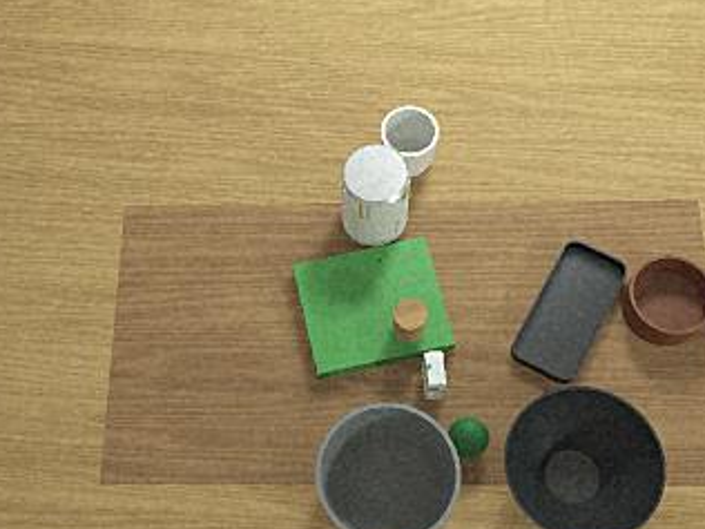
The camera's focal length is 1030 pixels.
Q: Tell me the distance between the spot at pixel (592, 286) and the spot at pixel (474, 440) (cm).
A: 23.4
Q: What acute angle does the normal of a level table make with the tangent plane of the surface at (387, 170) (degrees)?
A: 90
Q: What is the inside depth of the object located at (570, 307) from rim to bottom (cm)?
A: 1.4
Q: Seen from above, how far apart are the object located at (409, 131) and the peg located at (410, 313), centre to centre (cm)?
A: 21.8
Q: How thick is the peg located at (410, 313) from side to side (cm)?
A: 3.6
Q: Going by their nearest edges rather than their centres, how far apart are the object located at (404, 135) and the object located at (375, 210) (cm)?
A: 1.9
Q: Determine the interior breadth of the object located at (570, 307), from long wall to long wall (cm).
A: 7.0
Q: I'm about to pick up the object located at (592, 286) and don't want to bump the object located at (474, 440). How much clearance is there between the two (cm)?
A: 8.4
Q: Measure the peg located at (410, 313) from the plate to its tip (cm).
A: 3.8
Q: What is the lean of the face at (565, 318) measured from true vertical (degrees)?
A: 90
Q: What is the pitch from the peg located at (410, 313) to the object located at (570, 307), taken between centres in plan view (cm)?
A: 17.6
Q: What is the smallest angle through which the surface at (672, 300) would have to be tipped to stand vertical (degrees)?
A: 90
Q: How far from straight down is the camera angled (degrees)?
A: 23
